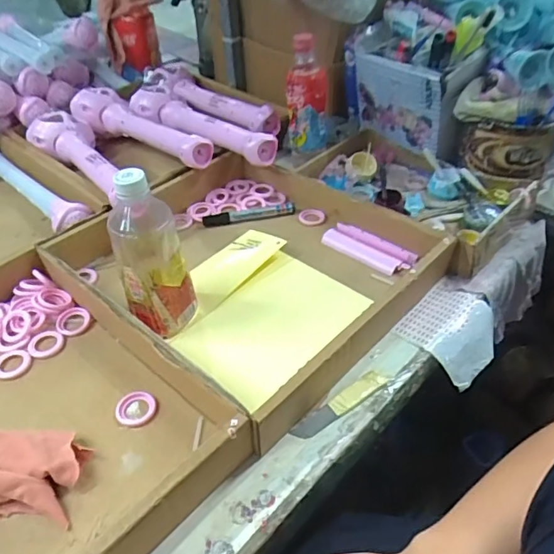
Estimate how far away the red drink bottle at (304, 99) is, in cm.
76.8
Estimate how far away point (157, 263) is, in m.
0.496
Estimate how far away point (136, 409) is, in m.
0.478
